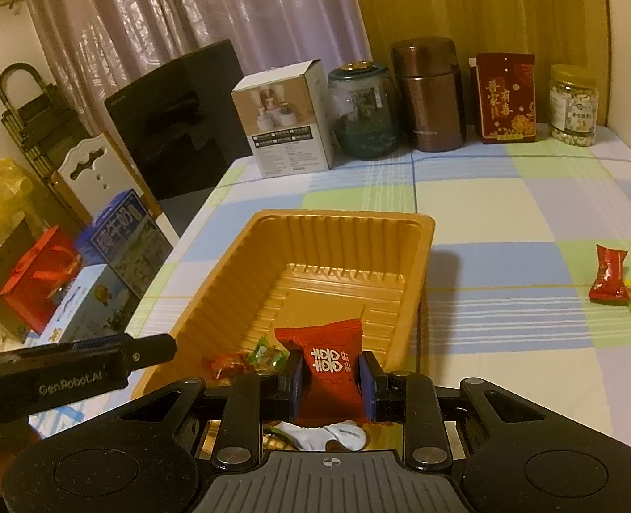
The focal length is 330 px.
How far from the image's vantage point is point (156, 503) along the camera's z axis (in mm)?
39

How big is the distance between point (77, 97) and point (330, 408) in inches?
92.43

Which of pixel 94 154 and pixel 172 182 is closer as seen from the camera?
pixel 172 182

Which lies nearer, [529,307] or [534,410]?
[534,410]

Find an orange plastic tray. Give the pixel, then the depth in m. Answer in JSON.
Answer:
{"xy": [314, 224], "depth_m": 0.373}

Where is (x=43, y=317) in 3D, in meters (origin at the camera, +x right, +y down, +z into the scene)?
(-0.915, 0.181, 0.827)

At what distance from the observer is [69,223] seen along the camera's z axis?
1.542 m

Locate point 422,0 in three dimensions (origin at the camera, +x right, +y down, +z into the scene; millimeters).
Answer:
(178, -455, 437)

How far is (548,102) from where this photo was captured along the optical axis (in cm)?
48.4

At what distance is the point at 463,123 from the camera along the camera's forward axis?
51.2 centimetres

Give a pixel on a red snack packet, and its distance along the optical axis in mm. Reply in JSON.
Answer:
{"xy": [328, 358], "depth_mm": 131}

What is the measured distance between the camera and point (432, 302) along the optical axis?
0.316 metres

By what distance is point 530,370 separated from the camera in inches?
8.97

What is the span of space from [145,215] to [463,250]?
870 mm

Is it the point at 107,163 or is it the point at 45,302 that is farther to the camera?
the point at 107,163

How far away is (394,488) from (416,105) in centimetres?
56.1

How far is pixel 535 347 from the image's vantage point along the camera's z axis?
241 mm

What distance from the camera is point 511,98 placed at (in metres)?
0.441

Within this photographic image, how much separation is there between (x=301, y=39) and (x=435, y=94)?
1.060 metres
